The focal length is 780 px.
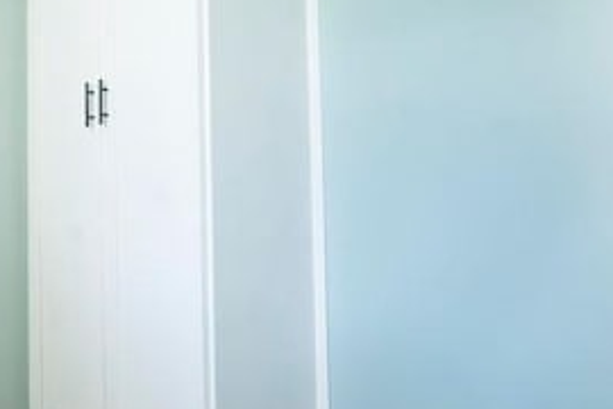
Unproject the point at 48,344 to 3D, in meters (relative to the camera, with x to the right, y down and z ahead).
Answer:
(-0.82, 0.45, 2.42)

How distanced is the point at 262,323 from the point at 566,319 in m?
0.71

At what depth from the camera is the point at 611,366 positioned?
1792 millimetres

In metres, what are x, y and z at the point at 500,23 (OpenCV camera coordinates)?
(0.44, -0.43, 1.93)

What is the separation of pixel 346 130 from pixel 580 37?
2.06ft

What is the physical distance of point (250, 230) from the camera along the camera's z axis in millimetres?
2054

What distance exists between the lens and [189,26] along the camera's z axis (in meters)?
1.96

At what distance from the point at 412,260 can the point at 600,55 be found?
650mm

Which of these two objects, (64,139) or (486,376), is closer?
(486,376)

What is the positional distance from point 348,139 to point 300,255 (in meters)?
0.34

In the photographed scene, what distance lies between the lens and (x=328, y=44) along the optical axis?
7.31 feet

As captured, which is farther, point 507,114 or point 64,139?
point 64,139

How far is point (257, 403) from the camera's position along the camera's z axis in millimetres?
2060

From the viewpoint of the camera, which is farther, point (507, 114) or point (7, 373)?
point (7, 373)

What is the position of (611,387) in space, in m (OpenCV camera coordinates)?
(0.61, 0.37, 1.79)

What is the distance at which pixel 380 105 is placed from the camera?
213 cm

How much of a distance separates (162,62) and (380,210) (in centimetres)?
70

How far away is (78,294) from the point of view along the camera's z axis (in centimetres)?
232

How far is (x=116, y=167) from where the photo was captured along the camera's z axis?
218cm

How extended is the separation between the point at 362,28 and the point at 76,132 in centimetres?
90

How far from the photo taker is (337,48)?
221 centimetres
